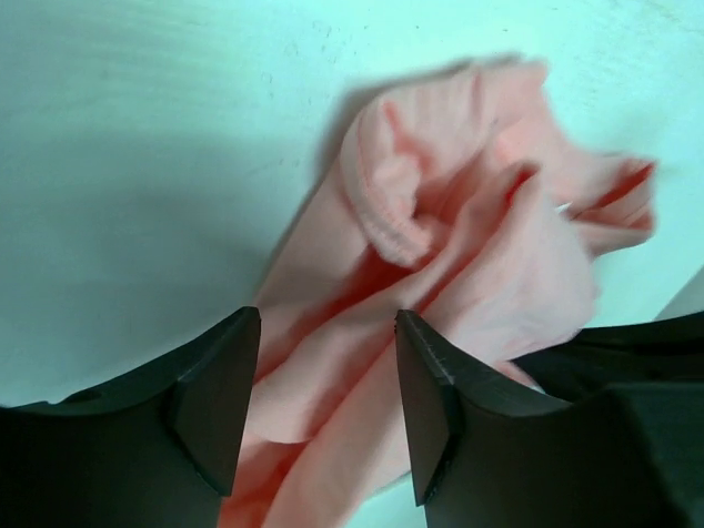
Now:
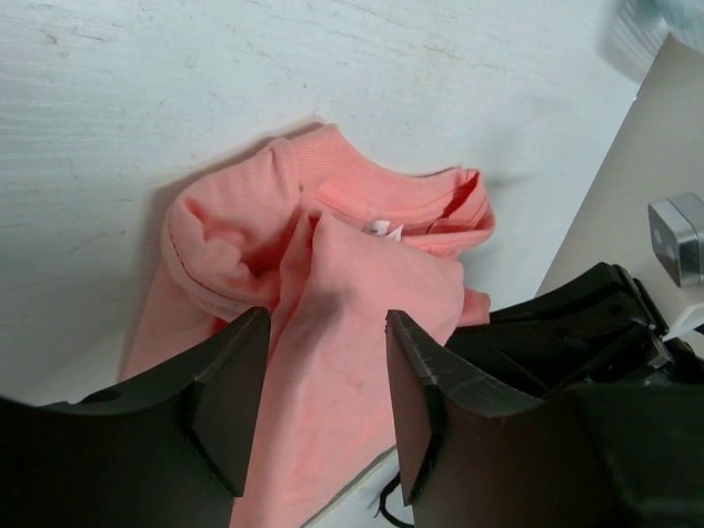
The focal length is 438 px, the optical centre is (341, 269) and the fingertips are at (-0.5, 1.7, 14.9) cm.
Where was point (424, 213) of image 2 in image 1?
[581, 196]
